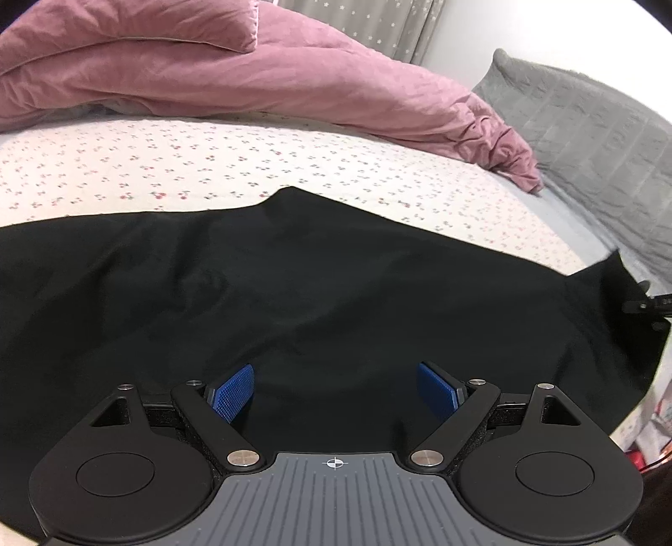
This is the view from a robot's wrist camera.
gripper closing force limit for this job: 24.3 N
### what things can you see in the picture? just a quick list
gripper, black cloth, patterned sheet, pink bedding, grey quilted cover, curtain

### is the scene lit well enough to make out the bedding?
yes, it's brightly and evenly lit, so the bedding shows up clearly.

### Work out how far the pink duvet seen at (210, 76) is from the spot at (518, 129). Tell me briefly.
I get 1.382 m.

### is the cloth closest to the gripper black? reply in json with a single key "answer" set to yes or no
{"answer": "yes"}

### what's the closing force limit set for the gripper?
24.3 N

